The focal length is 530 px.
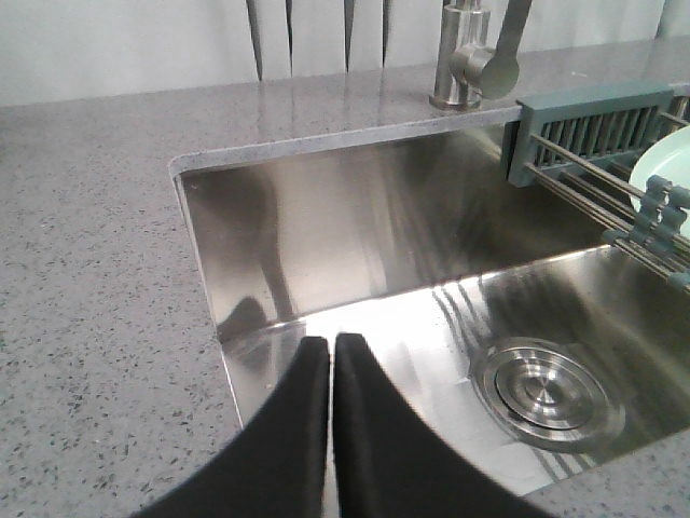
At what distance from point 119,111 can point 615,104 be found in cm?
52.1

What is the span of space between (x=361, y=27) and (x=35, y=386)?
20.89 inches

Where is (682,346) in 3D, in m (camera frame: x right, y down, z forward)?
(0.340, 0.110, 0.515)

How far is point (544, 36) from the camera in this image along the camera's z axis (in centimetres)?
73.1

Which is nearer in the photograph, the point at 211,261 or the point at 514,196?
the point at 211,261

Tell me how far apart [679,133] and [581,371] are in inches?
10.12

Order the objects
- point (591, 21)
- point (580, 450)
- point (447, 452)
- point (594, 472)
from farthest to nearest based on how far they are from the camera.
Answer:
point (591, 21) → point (580, 450) → point (594, 472) → point (447, 452)

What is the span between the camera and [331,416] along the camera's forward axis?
0.325 feet

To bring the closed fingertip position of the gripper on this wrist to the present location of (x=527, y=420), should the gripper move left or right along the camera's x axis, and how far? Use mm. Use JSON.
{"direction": "right", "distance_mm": 174}

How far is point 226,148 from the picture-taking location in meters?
0.469

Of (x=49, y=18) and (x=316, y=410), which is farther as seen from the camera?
(x=49, y=18)

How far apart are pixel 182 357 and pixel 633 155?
0.578 metres

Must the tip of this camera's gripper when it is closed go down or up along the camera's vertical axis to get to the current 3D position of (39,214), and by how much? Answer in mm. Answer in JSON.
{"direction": "up", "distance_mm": 44}

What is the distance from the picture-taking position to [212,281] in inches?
19.93

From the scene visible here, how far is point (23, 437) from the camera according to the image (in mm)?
222

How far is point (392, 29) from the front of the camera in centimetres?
65.0

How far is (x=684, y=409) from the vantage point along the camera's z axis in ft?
1.571

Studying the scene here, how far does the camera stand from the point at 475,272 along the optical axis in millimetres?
634

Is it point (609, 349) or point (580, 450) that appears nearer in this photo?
point (580, 450)

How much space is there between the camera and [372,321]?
0.565 meters

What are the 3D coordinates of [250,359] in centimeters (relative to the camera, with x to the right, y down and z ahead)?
(-7.7, 12.2, 51.4)

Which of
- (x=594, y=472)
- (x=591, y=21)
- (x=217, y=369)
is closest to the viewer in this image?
(x=594, y=472)

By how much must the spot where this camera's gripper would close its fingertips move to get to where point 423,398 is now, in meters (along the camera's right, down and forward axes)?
(0.084, 0.121, 0.365)

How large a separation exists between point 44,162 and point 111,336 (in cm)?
23.9

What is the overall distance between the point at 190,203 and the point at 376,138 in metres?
0.184

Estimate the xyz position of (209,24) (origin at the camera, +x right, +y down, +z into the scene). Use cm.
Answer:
(-13.1, -22.6, 57.8)

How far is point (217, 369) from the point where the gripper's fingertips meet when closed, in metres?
0.147
